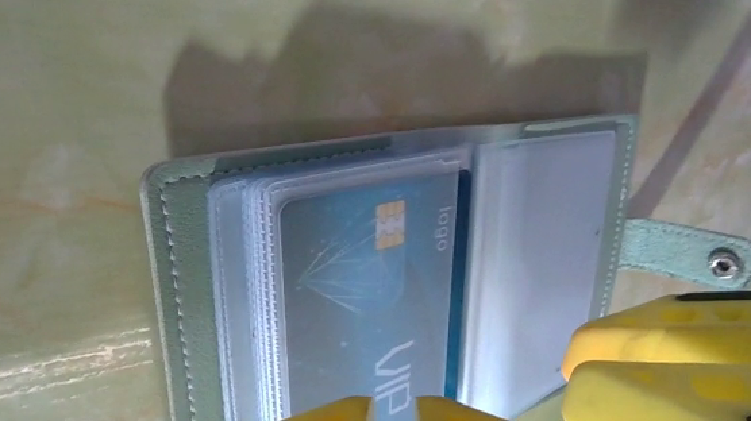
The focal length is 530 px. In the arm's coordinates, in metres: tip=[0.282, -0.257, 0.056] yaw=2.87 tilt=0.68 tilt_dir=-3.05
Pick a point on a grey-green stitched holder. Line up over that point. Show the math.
Grey-green stitched holder: at (545, 257)
Spot straight below the gripper: (314, 326)
Offset right in the image: about 0.084 m
Offset up in the image: about -0.003 m
Image right, in the arm's axes = (cos(yaw), sin(yaw)) = (cos(2.87), sin(2.87)) = (-0.963, 0.268)
Image up, in the arm's axes = (-sin(yaw), cos(yaw)) = (-0.268, -0.963)
Move = offset right * image right + offset up * image up = 0.084 * (-0.963, 0.268) + (-0.003) * (-0.268, -0.963) = (-0.080, 0.025) m
Target = tip + move = (0.282, -0.257) + (-0.080, 0.025) = (0.202, -0.232) m
Distance to move = sqrt((-0.080)^2 + 0.025^2) = 0.084 m
Lined up before moving (within 0.02 m)? 0.084 >= 0.02, so no
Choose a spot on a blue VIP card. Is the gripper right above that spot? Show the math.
Blue VIP card: at (368, 251)
Spot straight below the gripper: (314, 326)
Offset right in the image: about 0.015 m
Offset up in the image: about 0.014 m
Image right, in the arm's axes = (cos(yaw), sin(yaw)) = (cos(2.87), sin(2.87)) = (-0.963, 0.268)
Image up, in the arm's axes = (-sin(yaw), cos(yaw)) = (-0.268, -0.963)
Move = offset right * image right + offset up * image up = 0.015 * (-0.963, 0.268) + 0.014 * (-0.268, -0.963) = (-0.018, -0.009) m
Target = tip + move = (0.282, -0.257) + (-0.018, -0.009) = (0.264, -0.266) m
Distance to move = sqrt((-0.018)^2 + (-0.009)^2) = 0.02012 m
Lined up (within 0.02 m)? 0.02012 >= 0.02, so no
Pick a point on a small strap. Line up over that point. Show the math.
Small strap: at (709, 258)
Spot straight below the gripper: (314, 326)
Offset right in the image: about 0.147 m
Offset up in the image: about -0.009 m (as if seen from straight overhead; perspective puts the point's pixel above the landing spot)
Image right, in the arm's axes = (cos(yaw), sin(yaw)) = (cos(2.87), sin(2.87)) = (-0.963, 0.268)
Image up, in the arm's axes = (-sin(yaw), cos(yaw)) = (-0.268, -0.963)
Move = offset right * image right + offset up * image up = 0.147 * (-0.963, 0.268) + (-0.009) * (-0.268, -0.963) = (-0.139, 0.048) m
Target = tip + move = (0.282, -0.257) + (-0.139, 0.048) = (0.143, -0.209) m
Distance to move = sqrt((-0.139)^2 + 0.048^2) = 0.147 m
Lined up before moving (within 0.02 m)? 0.147 >= 0.02, so no
